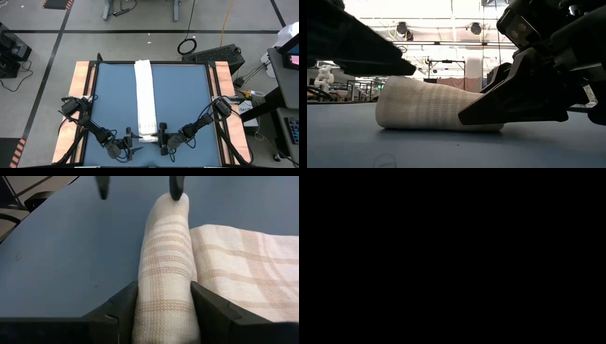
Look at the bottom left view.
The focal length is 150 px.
Find the gripper displacement, left-right and up-down in the camera view, that aligns it with the flat strip at (249, 265).
0.081 meters right and 0.004 meters up, roughly.
Ignoring left-right and up-down, how far ahead of the fingers along the gripper's axis is the flat strip at (249, 265)?
I'd say 0.031 meters.
